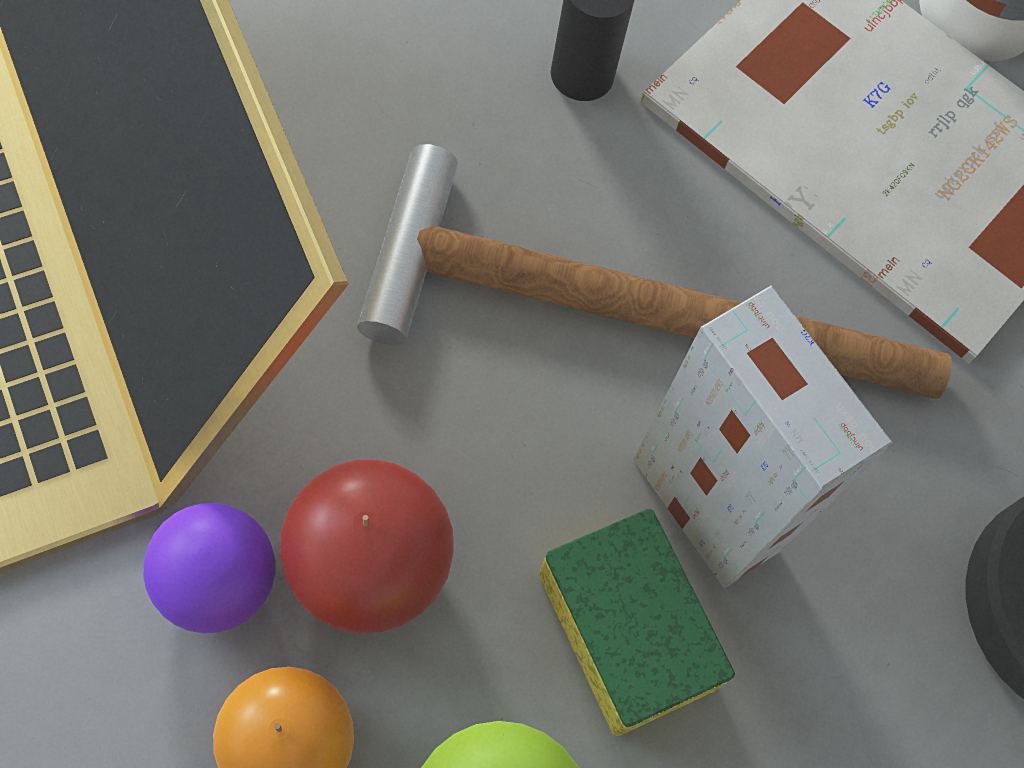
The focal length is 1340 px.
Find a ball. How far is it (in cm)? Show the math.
Position in the image: (209, 568)
Opposite edges: (143, 568), (274, 568)
Size in pixels = 274 − 143 = 131 px
True size ≈ 5.9 cm
Depth = focal length × true size / size in pixels = 1340 × 5.9 / 131 = 60.4 cm
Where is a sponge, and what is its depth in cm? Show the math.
Position in the image: (634, 621)
Opposite edges: (594, 532), (676, 708)
Size in pixels = √((676 − 594)² + (708 − 532)²) = 194 px
True size ≈ 9.0 cm
Depth = focal length × true size / size in pixels = 1340 × 9.0 / 194 = 62.2 cm
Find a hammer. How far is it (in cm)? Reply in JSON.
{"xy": [583, 287], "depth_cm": 71.1}
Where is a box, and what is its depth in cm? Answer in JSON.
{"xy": [755, 436], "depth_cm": 55.3}
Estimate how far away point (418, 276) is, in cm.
70.9
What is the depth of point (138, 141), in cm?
63.1
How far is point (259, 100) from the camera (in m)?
0.547
